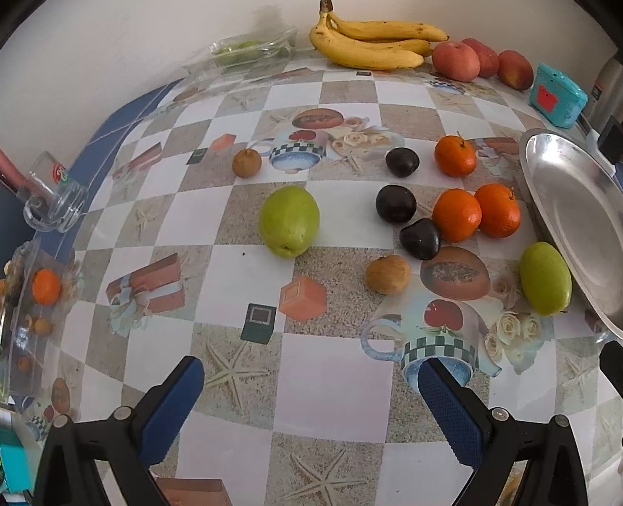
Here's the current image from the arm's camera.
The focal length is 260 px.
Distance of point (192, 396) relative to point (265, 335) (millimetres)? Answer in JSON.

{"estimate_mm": 71}

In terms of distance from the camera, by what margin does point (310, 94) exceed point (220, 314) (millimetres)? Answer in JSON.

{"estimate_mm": 111}

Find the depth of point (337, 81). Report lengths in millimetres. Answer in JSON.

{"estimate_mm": 284}

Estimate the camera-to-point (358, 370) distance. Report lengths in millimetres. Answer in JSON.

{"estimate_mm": 135}

